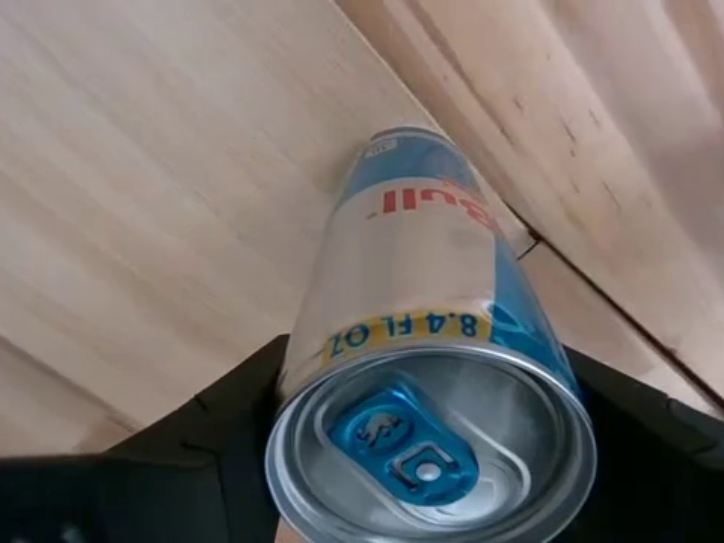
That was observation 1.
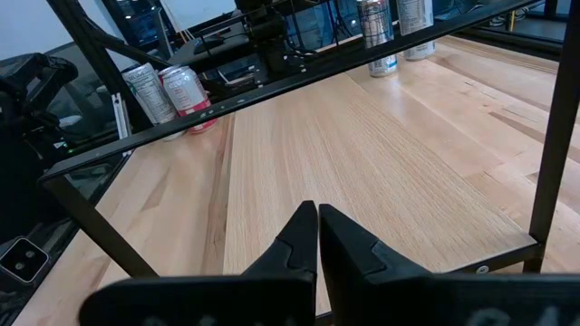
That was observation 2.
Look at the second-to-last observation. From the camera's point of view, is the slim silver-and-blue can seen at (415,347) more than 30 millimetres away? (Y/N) Y
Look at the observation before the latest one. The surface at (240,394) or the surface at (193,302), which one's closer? the surface at (240,394)
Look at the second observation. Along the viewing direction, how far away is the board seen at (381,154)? 282 millimetres
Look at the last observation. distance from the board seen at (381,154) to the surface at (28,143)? 777 millimetres
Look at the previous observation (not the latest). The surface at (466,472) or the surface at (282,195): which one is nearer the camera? the surface at (466,472)
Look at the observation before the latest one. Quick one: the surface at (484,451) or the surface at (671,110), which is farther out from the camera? the surface at (671,110)
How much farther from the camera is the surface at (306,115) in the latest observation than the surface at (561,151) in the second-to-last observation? 162 millimetres
